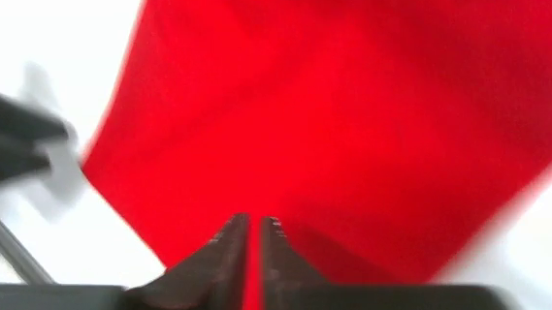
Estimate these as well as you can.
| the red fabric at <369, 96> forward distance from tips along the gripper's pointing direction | 57 millimetres. |
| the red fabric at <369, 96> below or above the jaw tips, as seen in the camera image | Above. |
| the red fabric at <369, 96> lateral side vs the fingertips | Right. |
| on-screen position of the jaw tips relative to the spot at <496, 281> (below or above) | Above. |
